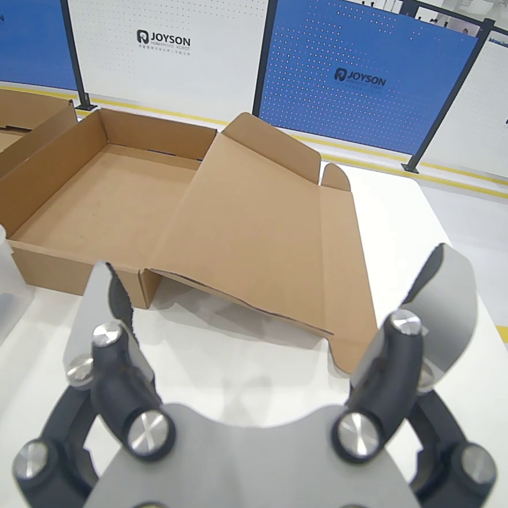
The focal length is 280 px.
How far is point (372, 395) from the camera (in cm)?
6.6
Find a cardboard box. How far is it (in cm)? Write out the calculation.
Position in the image: (244, 226)
Edges: (19, 165), (364, 261)
Size in the image = √((364 − 19)² + (261 − 165)²) = 358 px
Actual size ≈ 48.2 cm
Distance from the camera = focal length × actual size / size in the image = 280 × 48.2 / 358 = 37.7 cm
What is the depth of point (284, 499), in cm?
5.0
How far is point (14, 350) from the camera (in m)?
0.25
